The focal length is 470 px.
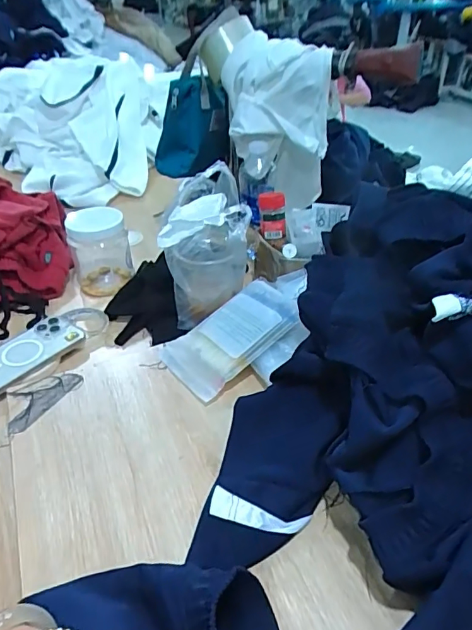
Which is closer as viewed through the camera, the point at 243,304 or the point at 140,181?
the point at 243,304

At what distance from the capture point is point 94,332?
0.703m

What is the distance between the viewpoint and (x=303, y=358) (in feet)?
1.576

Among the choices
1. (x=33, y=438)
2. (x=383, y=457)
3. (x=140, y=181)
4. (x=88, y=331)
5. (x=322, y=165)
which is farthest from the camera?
(x=140, y=181)

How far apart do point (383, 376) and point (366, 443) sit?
0.057 m

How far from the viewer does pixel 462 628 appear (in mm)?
313

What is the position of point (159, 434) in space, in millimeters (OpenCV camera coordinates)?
(-83, 131, 511)

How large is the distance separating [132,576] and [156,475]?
0.107m

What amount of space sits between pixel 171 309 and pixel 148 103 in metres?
0.755

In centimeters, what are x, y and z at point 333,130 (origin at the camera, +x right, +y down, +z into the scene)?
(17.8, -33.6, 86.1)

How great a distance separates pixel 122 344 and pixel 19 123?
0.837 meters

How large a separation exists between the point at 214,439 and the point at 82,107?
993mm

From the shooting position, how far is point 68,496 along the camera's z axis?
0.450 metres

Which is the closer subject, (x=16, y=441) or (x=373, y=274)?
(x=373, y=274)

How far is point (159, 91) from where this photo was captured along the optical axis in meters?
1.206

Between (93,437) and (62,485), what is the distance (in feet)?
0.205

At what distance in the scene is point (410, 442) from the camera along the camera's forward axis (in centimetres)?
38.0

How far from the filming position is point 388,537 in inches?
13.88

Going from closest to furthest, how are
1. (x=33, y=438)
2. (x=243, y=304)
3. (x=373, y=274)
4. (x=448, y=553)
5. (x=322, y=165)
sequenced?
(x=448, y=553), (x=373, y=274), (x=33, y=438), (x=243, y=304), (x=322, y=165)

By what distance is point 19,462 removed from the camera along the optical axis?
48.8 centimetres

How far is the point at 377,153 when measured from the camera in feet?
3.446

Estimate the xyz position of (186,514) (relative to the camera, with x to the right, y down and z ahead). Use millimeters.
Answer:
(-46, 185, 432)

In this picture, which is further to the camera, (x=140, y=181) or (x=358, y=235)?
(x=140, y=181)
